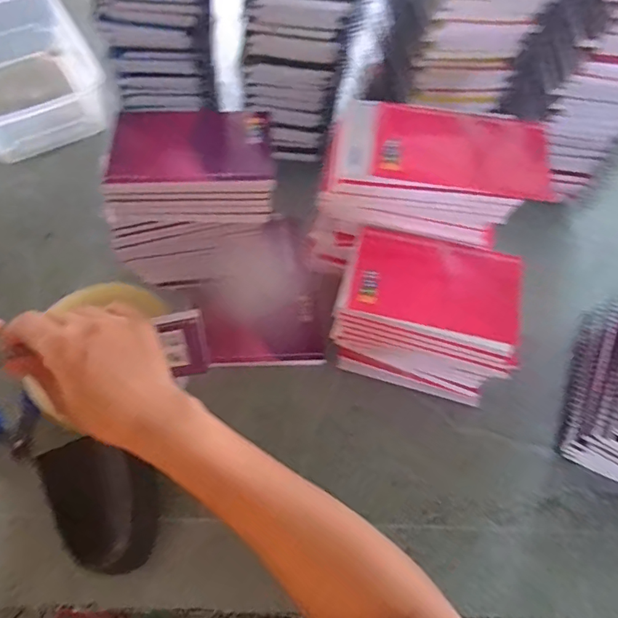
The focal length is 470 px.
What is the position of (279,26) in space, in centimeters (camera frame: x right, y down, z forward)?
(-2.9, -25.8, 43.3)

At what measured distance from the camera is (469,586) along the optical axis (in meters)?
0.384

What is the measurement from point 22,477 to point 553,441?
464 millimetres

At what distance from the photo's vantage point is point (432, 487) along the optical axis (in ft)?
1.368

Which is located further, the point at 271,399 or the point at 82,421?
the point at 271,399

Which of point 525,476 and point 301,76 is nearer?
point 525,476

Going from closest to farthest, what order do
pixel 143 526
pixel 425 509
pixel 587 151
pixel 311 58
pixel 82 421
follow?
pixel 82 421 → pixel 143 526 → pixel 425 509 → pixel 311 58 → pixel 587 151

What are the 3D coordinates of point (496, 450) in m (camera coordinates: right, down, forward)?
(0.162, 0.124, 0.431)

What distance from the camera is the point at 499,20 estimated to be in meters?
0.411

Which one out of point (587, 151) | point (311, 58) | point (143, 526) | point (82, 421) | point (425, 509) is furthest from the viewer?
point (587, 151)

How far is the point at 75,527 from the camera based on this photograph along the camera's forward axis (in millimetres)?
363

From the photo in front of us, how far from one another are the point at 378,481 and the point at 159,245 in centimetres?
28.5

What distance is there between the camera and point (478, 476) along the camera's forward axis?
1.379 ft

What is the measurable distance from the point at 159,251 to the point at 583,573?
441 mm

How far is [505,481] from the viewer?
42.0 centimetres

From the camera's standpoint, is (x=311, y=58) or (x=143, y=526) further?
(x=311, y=58)

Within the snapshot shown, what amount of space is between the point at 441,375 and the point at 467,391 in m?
0.034

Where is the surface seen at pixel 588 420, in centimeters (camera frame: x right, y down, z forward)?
(22.5, 9.1, 40.6)

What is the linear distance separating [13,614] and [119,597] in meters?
0.234

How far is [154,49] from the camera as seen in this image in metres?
0.451

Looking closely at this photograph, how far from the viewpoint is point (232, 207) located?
384 mm

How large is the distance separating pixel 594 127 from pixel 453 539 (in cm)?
41.3

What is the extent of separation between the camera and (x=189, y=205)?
383 mm
